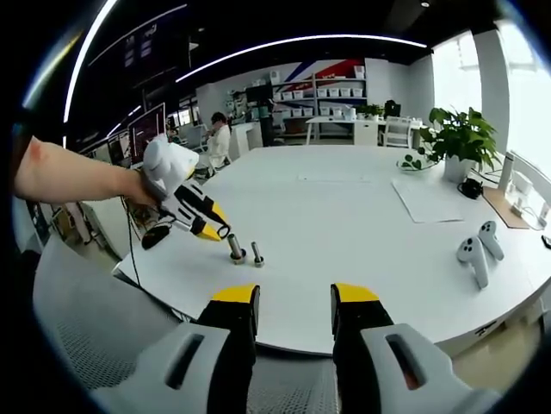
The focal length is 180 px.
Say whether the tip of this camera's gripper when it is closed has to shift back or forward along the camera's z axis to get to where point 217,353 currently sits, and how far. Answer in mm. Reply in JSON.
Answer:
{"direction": "back", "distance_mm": 84}

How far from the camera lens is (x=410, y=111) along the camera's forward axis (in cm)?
386.6

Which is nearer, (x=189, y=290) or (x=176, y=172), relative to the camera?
(x=176, y=172)

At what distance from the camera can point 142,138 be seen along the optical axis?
616 mm

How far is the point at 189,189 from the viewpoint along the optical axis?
0.286m

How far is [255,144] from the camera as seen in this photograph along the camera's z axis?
410.3 cm

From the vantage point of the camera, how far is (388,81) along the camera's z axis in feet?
12.180

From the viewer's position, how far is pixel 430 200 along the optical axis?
1.573 feet

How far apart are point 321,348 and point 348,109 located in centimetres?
349.0

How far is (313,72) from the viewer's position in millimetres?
4377

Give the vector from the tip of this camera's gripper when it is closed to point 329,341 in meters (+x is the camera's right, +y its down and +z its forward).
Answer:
(0.049, 0.146, 0.082)

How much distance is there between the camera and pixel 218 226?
0.498 metres

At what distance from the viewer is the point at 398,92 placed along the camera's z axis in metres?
3.773

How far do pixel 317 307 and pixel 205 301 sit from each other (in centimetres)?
20.9

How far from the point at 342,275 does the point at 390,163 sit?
0.716 meters

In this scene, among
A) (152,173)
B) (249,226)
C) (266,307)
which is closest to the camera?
(152,173)

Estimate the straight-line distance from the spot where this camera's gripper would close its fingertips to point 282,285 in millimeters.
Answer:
208

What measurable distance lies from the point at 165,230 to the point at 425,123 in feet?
16.510

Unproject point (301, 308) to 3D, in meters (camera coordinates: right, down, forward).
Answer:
(0.022, 0.171, 0.267)

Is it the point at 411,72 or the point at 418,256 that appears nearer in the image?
the point at 418,256

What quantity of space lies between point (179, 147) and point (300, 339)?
327 millimetres

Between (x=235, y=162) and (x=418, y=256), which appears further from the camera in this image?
(x=235, y=162)

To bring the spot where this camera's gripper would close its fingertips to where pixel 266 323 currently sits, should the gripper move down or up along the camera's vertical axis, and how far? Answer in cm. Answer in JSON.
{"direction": "down", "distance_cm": 13.6}

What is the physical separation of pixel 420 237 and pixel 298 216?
33.2cm

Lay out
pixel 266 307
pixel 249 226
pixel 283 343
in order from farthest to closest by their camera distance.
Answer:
pixel 249 226 > pixel 266 307 > pixel 283 343

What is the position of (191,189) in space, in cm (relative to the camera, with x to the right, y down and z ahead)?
(-17.3, -2.8, 29.0)

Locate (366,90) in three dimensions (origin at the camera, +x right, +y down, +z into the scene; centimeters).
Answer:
(220.0, -323.7, 406.5)
